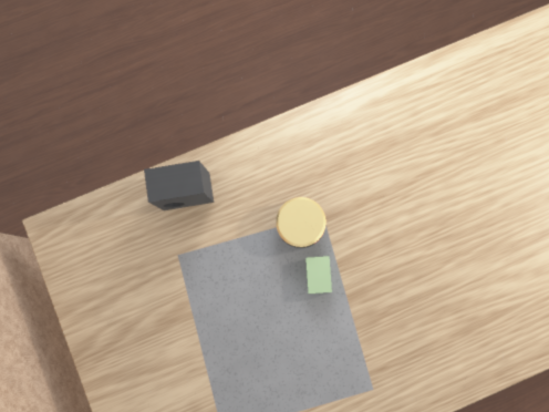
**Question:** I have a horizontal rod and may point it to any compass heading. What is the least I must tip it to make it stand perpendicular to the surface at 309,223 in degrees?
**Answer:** 90 deg

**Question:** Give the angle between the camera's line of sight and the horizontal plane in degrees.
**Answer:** 79 deg

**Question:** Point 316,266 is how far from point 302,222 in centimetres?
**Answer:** 7.8cm

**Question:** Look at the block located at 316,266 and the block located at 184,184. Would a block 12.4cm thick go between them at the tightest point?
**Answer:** yes

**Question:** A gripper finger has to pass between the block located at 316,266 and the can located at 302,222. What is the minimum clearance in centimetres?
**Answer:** 1.9cm

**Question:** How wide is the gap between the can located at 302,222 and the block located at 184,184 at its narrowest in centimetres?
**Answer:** 11.7cm

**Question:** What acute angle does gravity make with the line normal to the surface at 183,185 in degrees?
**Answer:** 0 deg

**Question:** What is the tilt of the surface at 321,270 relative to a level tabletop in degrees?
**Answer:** 0 deg

